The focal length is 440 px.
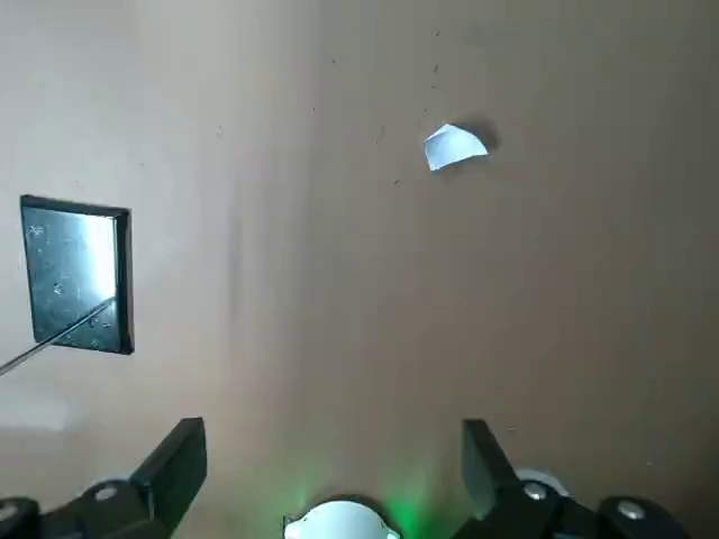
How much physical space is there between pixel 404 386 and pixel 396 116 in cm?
37.0

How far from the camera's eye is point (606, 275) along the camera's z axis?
0.573m

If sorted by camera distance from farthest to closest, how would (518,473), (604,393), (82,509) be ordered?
1. (518,473)
2. (604,393)
3. (82,509)

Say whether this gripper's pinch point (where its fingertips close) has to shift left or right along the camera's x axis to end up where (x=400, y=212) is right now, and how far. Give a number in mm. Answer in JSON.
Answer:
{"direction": "right", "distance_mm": 58}

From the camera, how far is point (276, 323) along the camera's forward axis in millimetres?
599

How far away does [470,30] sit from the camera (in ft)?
1.594

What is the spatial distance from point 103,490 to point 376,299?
0.497m

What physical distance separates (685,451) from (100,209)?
907mm

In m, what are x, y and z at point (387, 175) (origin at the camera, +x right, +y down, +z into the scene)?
(0.032, -0.118, 0.537)

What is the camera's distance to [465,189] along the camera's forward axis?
1.774 ft

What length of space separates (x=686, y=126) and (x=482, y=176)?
0.806 feet

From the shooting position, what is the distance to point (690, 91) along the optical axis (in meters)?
0.502

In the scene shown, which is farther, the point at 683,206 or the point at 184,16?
the point at 683,206

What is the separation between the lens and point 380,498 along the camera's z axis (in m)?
0.693

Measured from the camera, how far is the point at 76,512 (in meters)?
0.090

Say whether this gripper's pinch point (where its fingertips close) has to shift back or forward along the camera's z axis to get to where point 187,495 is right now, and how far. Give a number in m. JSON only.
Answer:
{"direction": "back", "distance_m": 0.031}

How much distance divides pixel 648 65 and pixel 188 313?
2.121 ft

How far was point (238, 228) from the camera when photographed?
21.99 inches

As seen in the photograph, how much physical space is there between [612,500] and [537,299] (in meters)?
0.525

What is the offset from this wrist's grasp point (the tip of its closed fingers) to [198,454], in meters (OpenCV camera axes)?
(-0.042, 0.002, -0.021)

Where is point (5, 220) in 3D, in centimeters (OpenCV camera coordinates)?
(-46.0, -6.6, 55.8)

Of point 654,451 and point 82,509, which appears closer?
point 82,509

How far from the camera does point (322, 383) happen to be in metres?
0.628

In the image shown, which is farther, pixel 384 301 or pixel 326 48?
pixel 384 301

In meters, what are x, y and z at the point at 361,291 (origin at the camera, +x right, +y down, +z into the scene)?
(0.000, 0.027, 0.583)

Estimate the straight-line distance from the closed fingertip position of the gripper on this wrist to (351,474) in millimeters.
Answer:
586

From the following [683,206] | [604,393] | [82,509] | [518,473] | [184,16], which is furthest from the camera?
[518,473]
